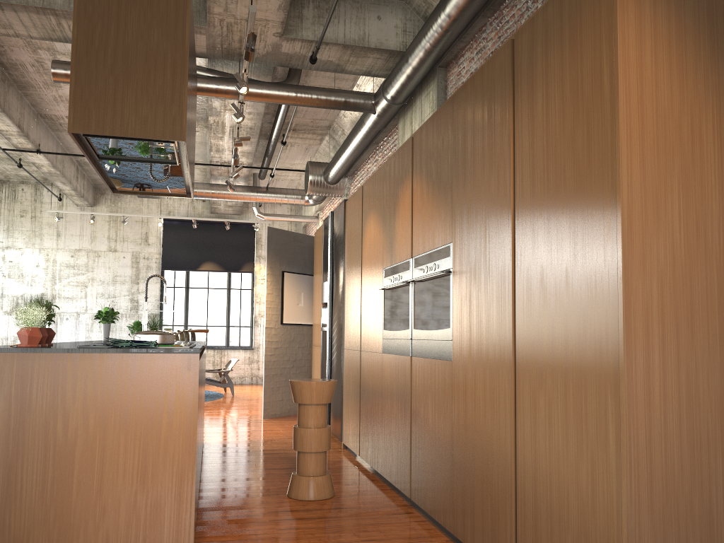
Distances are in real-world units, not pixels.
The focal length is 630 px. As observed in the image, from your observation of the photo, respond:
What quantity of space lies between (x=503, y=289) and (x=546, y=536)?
128 centimetres

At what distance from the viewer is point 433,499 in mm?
4424

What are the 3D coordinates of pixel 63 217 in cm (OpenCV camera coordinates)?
(-780, -194, 1640)

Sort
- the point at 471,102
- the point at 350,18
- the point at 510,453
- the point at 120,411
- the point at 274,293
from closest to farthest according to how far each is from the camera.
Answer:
the point at 510,453 < the point at 120,411 < the point at 471,102 < the point at 350,18 < the point at 274,293

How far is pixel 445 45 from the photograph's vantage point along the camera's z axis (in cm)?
614

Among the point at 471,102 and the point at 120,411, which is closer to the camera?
the point at 120,411

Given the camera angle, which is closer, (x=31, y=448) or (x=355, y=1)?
(x=31, y=448)

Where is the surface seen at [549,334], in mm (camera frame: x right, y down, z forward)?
(889, 204, 2967)

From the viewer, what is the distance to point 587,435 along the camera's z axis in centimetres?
264

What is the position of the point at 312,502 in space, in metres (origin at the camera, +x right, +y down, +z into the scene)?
(-0.40, 1.71, 5.07)

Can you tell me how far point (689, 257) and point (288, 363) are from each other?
8.55 metres

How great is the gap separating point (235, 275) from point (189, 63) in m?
13.7

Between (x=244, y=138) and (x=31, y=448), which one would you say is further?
(x=244, y=138)

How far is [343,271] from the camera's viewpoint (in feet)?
25.1

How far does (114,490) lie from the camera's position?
11.5ft

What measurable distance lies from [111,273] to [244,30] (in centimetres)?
1137

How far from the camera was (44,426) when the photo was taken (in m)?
3.45

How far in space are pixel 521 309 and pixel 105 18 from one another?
295 centimetres

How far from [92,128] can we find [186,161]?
0.69 metres

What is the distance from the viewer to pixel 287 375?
34.6ft

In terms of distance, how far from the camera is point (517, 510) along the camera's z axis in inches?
127

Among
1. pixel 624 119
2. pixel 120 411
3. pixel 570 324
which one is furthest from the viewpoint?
pixel 120 411

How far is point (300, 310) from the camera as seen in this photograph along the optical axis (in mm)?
10826
